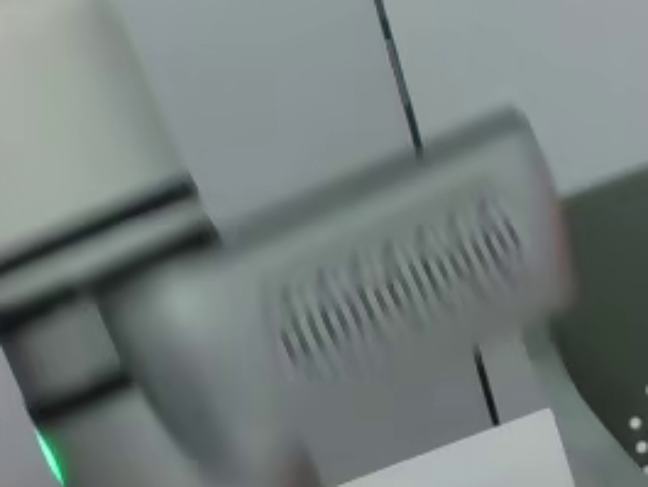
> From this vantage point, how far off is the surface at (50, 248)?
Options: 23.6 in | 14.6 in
14.6 in
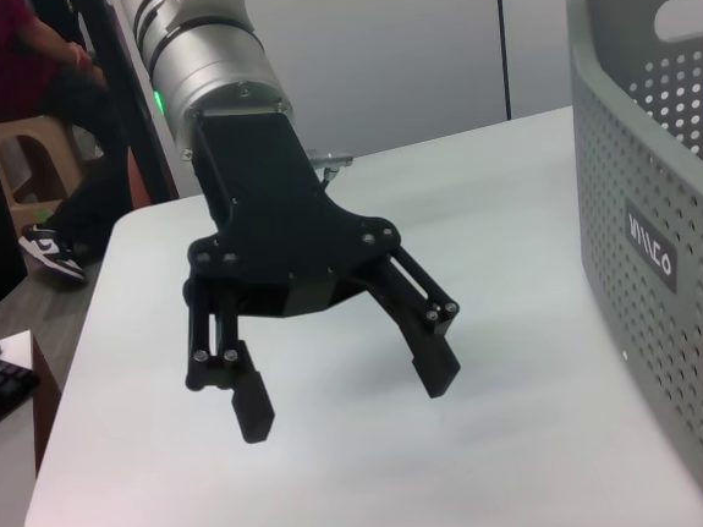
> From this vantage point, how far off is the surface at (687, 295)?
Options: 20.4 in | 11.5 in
11.5 in
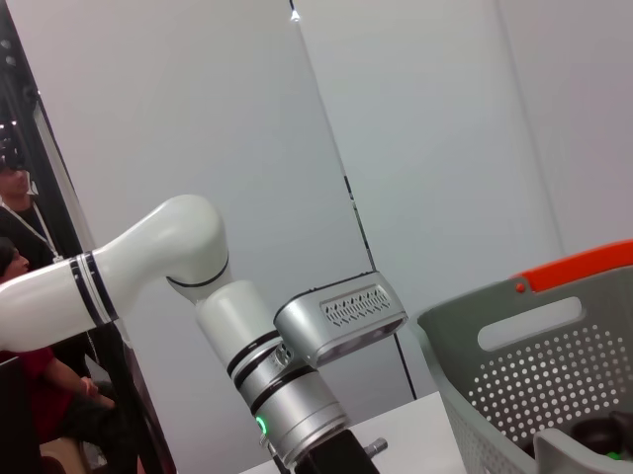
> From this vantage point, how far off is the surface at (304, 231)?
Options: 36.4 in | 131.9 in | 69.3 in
36.4 in
